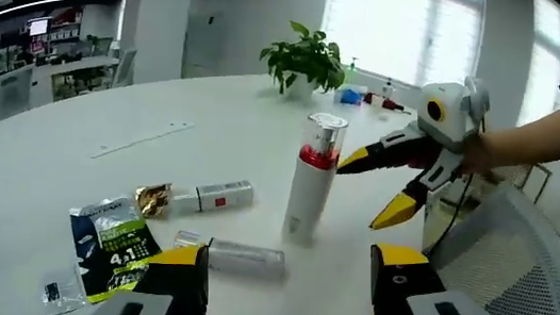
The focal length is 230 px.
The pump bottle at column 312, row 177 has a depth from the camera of 236 millimetres.
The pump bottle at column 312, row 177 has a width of 42 millimetres.
